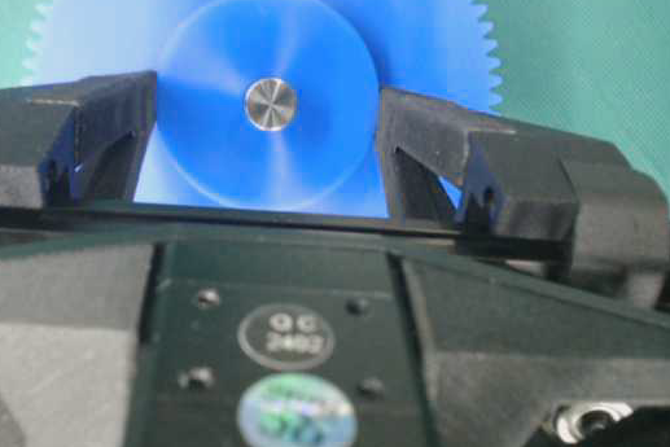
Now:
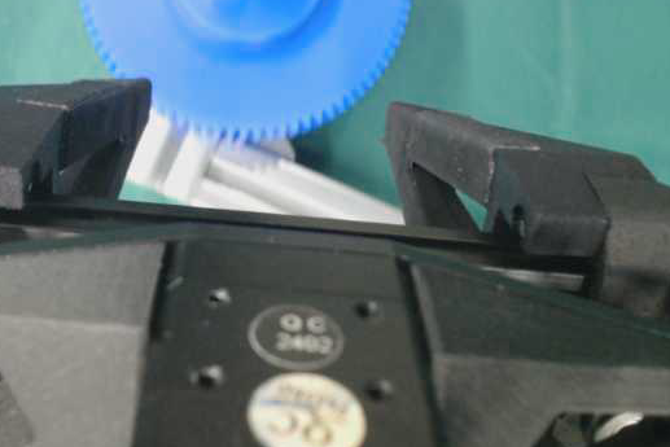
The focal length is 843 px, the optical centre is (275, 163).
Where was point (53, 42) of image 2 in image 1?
hidden
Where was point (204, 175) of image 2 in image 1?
hidden
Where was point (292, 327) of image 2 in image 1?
moved
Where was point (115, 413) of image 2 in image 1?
moved
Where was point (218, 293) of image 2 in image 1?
moved
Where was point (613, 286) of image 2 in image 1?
moved
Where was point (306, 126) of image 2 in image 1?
hidden
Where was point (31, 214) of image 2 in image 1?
on the gripper
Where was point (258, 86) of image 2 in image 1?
hidden
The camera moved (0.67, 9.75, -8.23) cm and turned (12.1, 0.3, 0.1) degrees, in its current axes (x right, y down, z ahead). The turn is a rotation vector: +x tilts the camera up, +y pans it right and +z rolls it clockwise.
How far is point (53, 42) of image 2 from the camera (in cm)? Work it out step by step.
In image 1: hidden, so can't triangulate
Estimated depth ≈ 34.0 cm
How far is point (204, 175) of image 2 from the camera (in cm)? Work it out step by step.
In image 1: hidden, so can't triangulate
Estimated depth ≈ 31.9 cm
